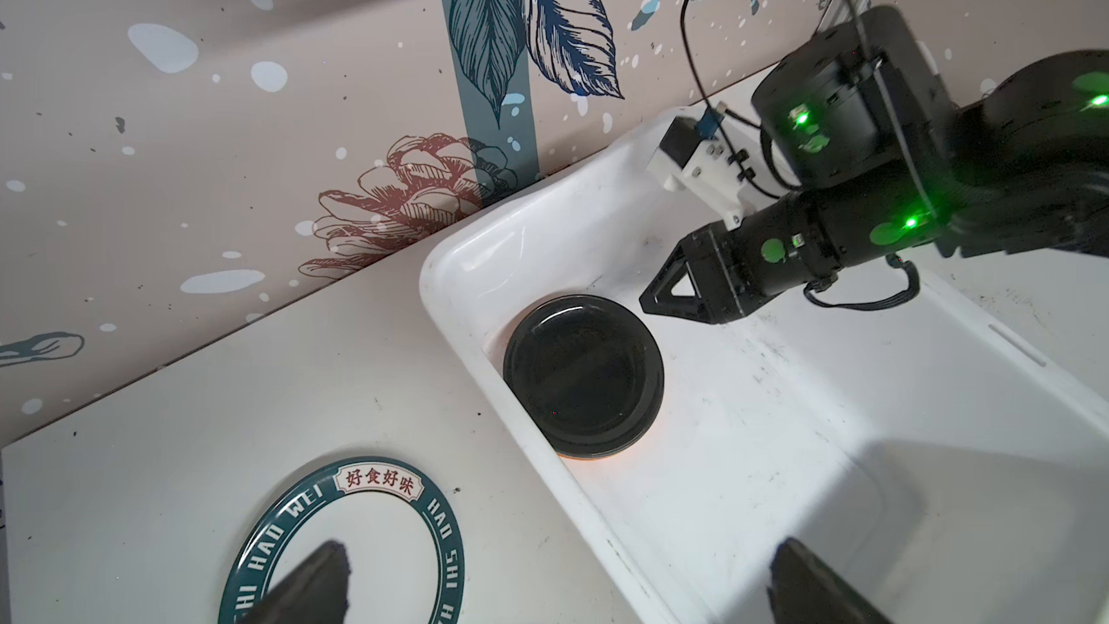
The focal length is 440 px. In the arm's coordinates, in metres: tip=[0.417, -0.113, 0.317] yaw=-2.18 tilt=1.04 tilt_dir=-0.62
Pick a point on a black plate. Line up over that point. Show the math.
Black plate: pixel (584, 363)
Going straight down, the gripper lands at: (550, 597)
Offset right in the picture ≈ 0.033 m
Offset up in the picture ≈ 0.179 m
Picture right, in the arm's axes = (cos(yaw), sin(yaw)) = (cos(-2.18), sin(-2.18)) = (-0.572, -0.820)
Picture up, in the arm's axes = (-sin(yaw), cos(yaw)) = (0.820, -0.572)
Move = offset right × picture right + offset up × picture up = 0.033 × (-0.572, -0.820) + 0.179 × (0.820, -0.572) = (0.128, -0.129) m
New position = tip + move = (0.417, -0.113) + (0.128, -0.129) = (0.545, -0.242) m
Length of the move = √(0.128² + (-0.129)²) = 0.182 m
Already lined up (within 0.02 m)? 0.182 ≥ 0.02, so no
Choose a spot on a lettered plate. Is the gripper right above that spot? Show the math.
Lettered plate: pixel (369, 503)
Going straight down, the gripper lands at: (550, 597)
Offset right in the picture ≈ -0.156 m
Offset up in the picture ≈ 0.066 m
Picture right, in the arm's axes = (cos(yaw), sin(yaw)) = (cos(-2.18), sin(-2.18)) = (-0.572, -0.820)
Picture up, in the arm's axes = (-sin(yaw), cos(yaw)) = (0.820, -0.572)
Move = offset right × picture right + offset up × picture up = -0.156 × (-0.572, -0.820) + 0.066 × (0.820, -0.572) = (0.143, 0.090) m
New position = tip + move = (0.417, -0.113) + (0.143, 0.090) = (0.560, -0.023) m
Length of the move = √(0.143² + 0.090²) = 0.169 m
Lined up (within 0.02 m)? 0.169 ≥ 0.02, so no
